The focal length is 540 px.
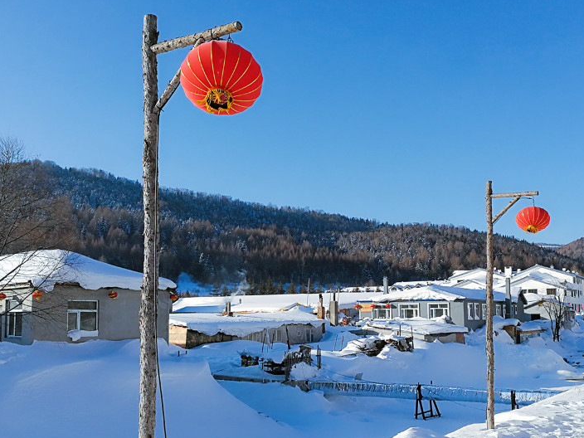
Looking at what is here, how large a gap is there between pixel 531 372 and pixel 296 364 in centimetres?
1742

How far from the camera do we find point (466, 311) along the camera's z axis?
41.3 metres

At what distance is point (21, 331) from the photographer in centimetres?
1661

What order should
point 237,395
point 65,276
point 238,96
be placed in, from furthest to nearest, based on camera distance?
point 237,395 → point 65,276 → point 238,96

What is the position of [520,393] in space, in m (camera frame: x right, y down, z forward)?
(8.34, 6.36, 19.41)

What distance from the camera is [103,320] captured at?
17.6 metres

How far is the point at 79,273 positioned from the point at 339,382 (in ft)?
34.6

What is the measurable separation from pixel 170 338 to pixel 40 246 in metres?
16.1

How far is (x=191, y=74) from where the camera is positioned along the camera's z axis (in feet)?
16.3

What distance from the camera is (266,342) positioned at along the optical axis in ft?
111

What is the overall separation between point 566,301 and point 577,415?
54.7 metres

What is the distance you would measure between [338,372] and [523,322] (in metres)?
36.9

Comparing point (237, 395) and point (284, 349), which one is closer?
point (237, 395)

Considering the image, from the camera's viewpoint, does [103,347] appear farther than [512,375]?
No

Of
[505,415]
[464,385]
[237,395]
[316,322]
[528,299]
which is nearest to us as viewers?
[505,415]

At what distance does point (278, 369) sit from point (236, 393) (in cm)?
271

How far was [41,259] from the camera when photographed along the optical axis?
1624cm

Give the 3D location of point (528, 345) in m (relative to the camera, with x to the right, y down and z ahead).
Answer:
(17.96, 9.61, 40.41)

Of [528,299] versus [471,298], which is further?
[528,299]

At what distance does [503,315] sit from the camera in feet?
166

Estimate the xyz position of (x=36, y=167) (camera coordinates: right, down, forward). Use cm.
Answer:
(-732, -147, 1582)

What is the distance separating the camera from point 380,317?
150 ft

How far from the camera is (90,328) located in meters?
17.4
